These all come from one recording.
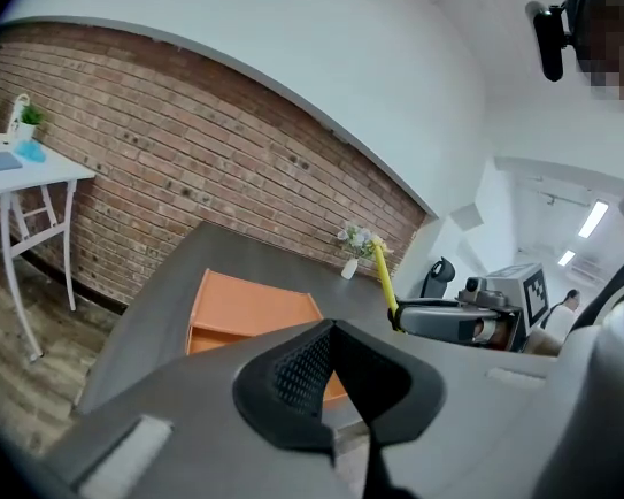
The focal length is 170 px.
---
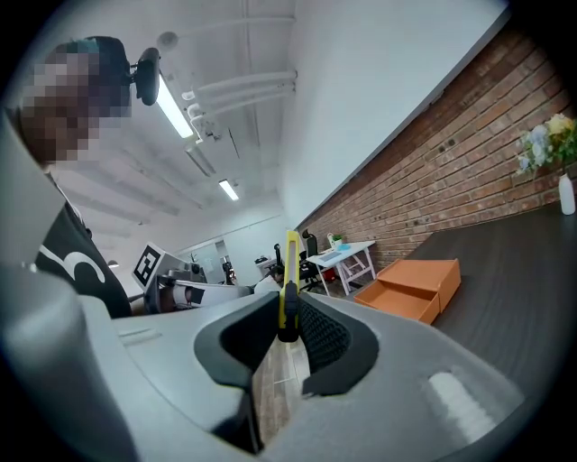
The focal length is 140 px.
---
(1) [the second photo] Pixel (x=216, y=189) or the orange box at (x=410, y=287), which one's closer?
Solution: the orange box at (x=410, y=287)
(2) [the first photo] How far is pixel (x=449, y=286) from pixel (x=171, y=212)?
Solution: 275.4 centimeters
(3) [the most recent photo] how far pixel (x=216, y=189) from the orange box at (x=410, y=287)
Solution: 463.1 centimeters
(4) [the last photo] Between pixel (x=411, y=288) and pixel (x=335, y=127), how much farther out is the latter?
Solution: 71.4 centimeters
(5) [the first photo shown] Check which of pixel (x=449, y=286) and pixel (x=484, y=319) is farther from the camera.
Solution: pixel (x=449, y=286)
